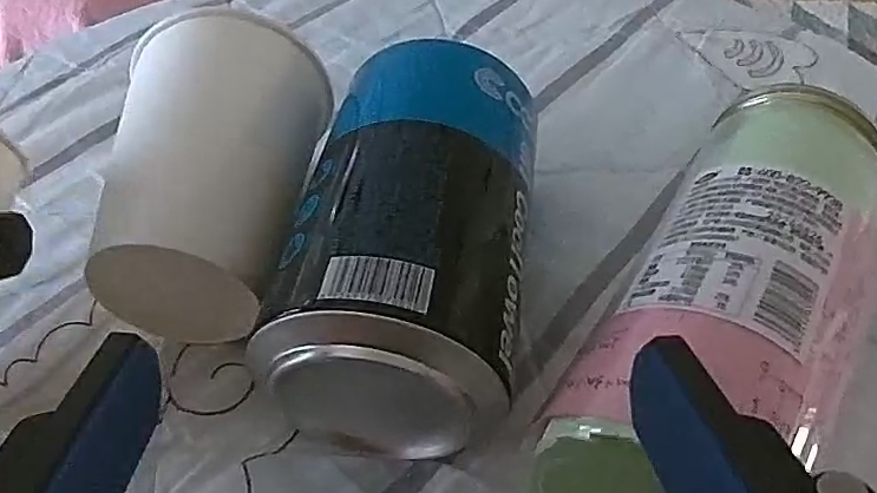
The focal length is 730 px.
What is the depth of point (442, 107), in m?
0.20
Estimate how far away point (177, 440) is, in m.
0.19
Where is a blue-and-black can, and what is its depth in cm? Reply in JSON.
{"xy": [381, 341], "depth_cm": 15.1}
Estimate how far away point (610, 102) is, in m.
0.29
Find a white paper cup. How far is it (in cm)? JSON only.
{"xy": [230, 102], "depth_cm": 21.2}
